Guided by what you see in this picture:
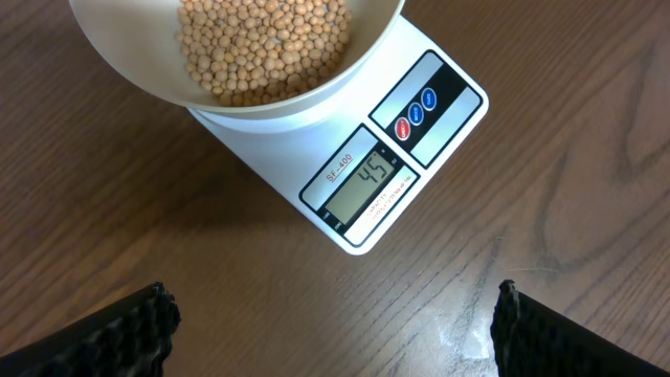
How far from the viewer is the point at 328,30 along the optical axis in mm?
219

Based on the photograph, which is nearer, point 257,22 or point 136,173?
point 257,22

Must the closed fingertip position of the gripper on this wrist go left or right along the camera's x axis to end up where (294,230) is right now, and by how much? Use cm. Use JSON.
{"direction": "left", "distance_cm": 3.1}

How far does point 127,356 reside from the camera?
80 millimetres

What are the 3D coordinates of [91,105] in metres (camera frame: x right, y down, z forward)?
(-0.190, -0.064, 0.258)

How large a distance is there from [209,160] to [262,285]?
0.329 feet

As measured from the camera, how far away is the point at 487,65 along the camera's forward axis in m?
0.26

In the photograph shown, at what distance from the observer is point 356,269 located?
24.8cm

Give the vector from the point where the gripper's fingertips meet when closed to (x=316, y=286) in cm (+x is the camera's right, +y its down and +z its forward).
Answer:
(-1.5, 3.7, 15.1)

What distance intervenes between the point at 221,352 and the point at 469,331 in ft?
0.59

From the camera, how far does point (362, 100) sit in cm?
24.0

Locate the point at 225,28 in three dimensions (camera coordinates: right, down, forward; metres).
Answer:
(-0.072, -0.102, 0.216)

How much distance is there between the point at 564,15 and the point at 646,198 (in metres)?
0.16

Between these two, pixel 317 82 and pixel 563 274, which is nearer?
pixel 317 82

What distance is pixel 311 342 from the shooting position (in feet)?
0.79

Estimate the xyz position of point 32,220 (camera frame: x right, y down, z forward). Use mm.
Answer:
(-226, 23, 249)

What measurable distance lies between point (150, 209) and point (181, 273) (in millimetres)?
53

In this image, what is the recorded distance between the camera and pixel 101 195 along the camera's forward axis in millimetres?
251

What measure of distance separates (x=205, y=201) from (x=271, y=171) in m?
0.06

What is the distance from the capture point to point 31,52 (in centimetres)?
26.2

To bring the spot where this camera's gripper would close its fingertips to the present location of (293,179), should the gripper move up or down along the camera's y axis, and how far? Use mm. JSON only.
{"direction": "up", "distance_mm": 40}

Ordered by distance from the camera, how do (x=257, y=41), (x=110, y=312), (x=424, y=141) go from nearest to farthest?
(x=110, y=312)
(x=257, y=41)
(x=424, y=141)

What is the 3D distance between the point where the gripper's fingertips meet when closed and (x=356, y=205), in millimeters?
143

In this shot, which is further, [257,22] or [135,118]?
[135,118]

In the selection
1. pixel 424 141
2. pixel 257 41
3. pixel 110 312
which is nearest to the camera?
pixel 110 312

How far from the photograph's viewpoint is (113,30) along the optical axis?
0.570 feet

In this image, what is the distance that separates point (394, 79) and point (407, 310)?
166 mm
